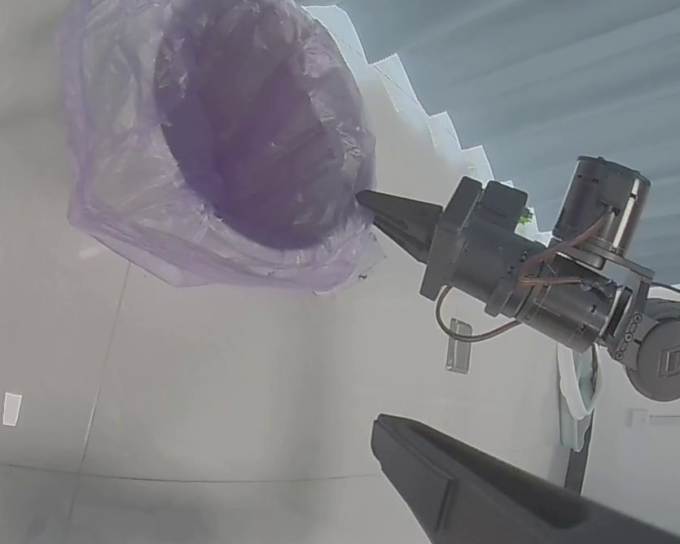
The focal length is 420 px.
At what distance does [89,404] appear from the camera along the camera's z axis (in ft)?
1.419

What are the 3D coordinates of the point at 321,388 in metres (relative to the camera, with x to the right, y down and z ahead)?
(-0.025, 0.190, 0.710)

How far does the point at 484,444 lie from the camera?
1181 mm

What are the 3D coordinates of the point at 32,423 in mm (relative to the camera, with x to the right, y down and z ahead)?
(-325, 184, 377)

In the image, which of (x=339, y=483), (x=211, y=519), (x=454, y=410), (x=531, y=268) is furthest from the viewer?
(x=454, y=410)

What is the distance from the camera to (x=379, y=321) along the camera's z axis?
830 millimetres

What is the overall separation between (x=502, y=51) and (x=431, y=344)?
600 mm

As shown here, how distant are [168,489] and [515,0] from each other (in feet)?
2.994

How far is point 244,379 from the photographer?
0.601 metres

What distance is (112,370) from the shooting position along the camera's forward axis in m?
0.456

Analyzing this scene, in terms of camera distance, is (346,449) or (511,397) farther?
(511,397)

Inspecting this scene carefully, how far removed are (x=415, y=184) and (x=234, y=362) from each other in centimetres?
59.3

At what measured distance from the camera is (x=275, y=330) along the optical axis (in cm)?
65.0

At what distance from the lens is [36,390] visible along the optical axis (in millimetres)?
382

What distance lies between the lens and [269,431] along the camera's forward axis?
2.062 ft

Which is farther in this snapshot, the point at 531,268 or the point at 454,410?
the point at 454,410

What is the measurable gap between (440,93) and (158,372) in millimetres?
808

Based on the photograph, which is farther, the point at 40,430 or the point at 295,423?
the point at 295,423

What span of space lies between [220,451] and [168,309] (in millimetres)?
218

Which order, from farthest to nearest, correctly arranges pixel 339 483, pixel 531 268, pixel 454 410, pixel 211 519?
pixel 454 410
pixel 339 483
pixel 211 519
pixel 531 268

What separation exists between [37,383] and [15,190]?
222 mm

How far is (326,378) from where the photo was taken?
28.44 inches

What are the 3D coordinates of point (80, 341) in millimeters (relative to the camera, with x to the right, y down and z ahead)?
(-293, 90, 428)
